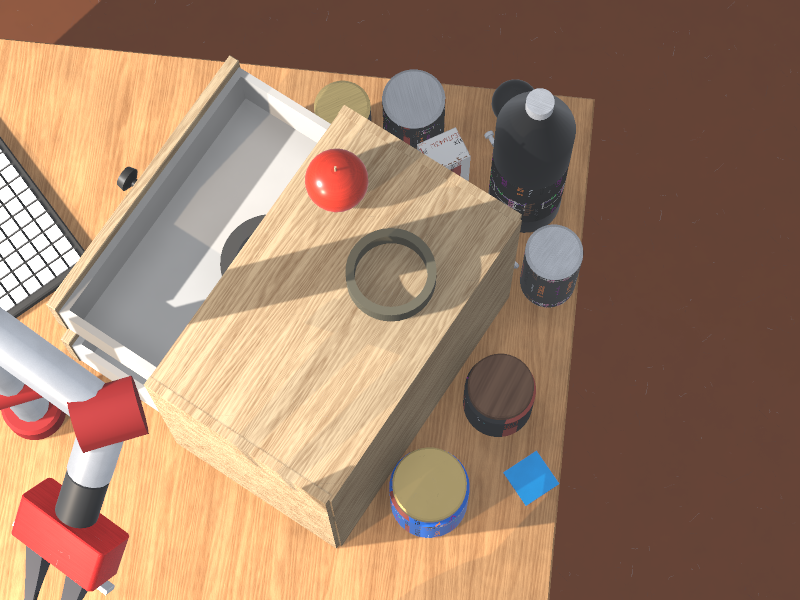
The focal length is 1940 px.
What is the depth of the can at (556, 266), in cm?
218.2
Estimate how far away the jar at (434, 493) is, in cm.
213.4
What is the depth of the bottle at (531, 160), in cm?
211.9
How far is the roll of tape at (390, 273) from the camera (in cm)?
204.4
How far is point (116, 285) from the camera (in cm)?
211.5
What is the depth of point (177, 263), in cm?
212.1
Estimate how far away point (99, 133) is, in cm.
237.6
